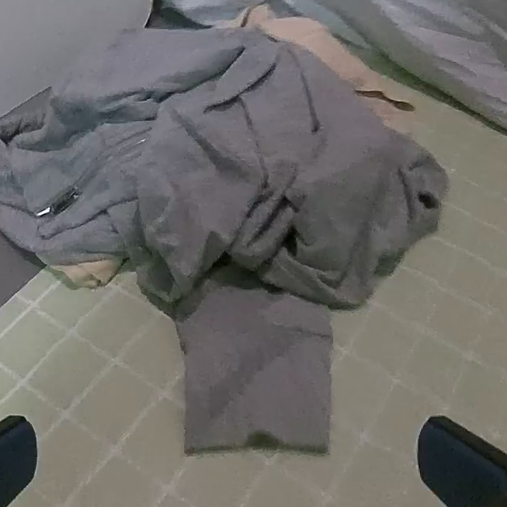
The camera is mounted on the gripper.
**width of the grey garment at (255, 345)?**
Best guess: 9.3cm.

**I'm trying to figure out if the grey garment at (255, 345) or the beige garment at (307, 32) is closer to the camera. Which?**
The nearer one is the grey garment.

**how far is it the grey garment at (255, 345) to the beige garment at (307, 32)**
Close to 35.6cm.

